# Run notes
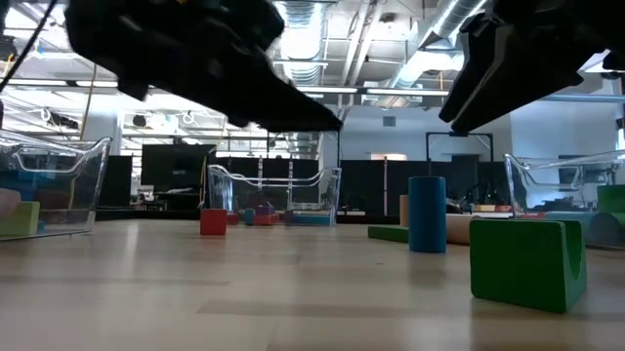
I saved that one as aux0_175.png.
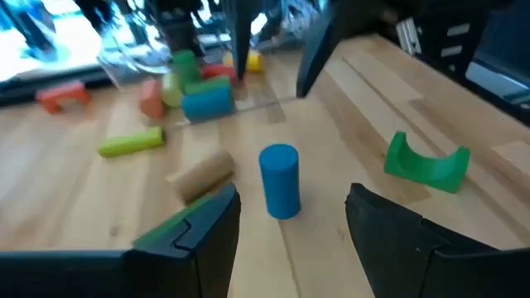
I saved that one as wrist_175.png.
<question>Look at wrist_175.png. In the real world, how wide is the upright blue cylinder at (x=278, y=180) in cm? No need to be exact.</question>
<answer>3 centimeters.</answer>
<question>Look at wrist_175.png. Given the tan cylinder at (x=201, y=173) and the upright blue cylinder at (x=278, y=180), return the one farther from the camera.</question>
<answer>The tan cylinder.</answer>
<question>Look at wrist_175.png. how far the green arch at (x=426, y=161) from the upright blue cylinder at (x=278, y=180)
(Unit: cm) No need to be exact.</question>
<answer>14 centimeters.</answer>
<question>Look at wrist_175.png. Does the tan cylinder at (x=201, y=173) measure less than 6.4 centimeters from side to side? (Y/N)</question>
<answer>Y.</answer>
